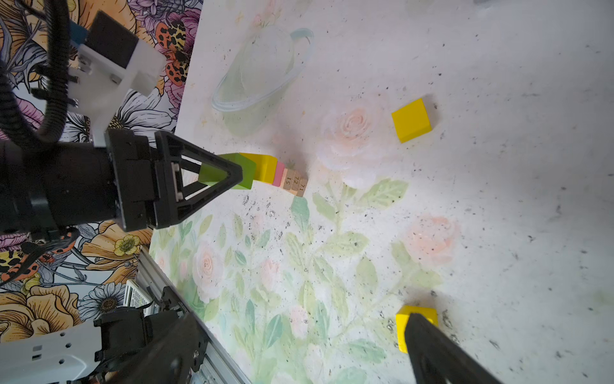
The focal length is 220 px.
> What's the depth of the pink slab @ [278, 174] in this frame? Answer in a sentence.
It's about 26.7 centimetres away.
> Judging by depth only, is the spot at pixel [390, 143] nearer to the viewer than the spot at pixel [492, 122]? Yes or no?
No
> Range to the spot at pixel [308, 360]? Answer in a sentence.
Its depth is about 27.5 centimetres.
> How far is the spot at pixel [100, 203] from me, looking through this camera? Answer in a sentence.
That's 15.2 centimetres.
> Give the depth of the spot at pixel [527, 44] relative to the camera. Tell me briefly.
Somewhere near 18.2 centimetres.
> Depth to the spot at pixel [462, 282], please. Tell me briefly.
Around 19.1 centimetres.
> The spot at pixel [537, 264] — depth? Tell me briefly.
16.5 centimetres, roughly.
